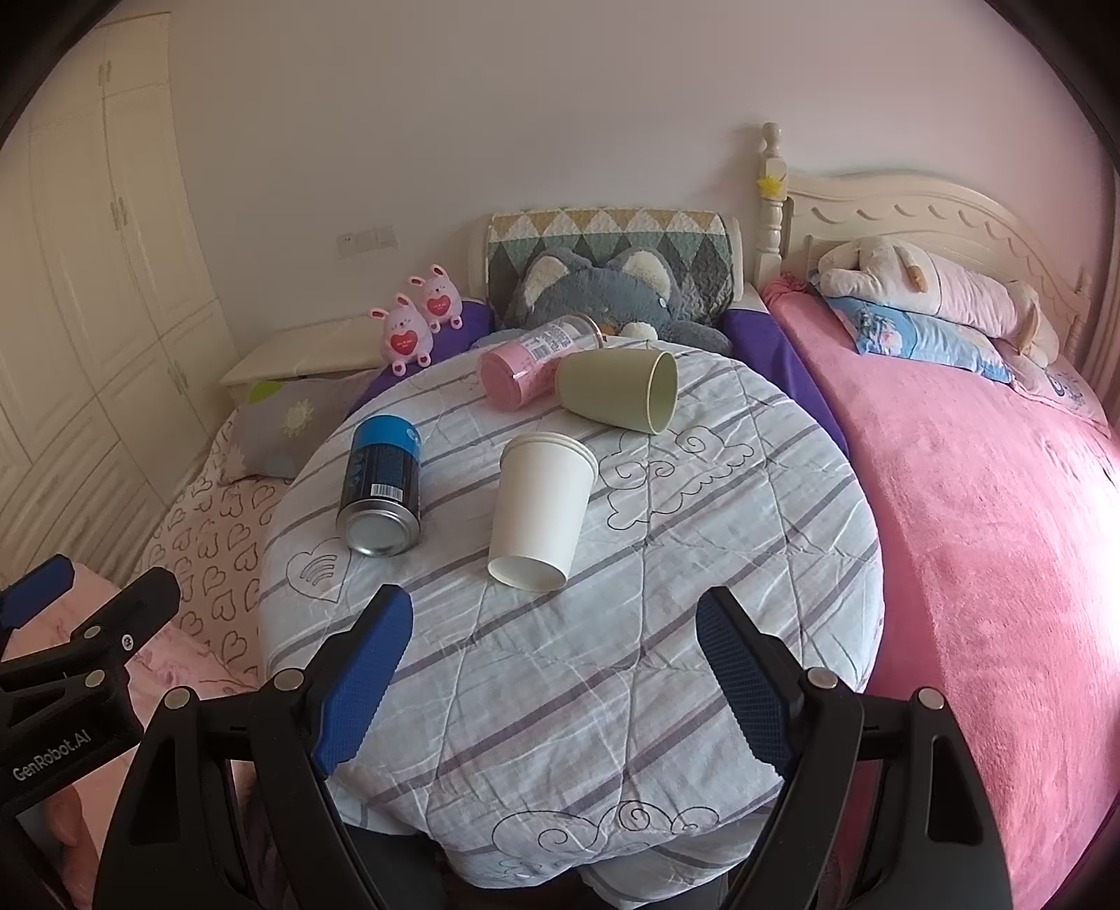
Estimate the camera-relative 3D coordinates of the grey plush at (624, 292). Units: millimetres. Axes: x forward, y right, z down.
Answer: (950, 174, -446)
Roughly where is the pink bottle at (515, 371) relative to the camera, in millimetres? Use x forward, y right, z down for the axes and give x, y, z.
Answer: (417, -35, -107)
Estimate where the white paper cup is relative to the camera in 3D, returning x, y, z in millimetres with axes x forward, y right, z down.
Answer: (293, 0, -5)
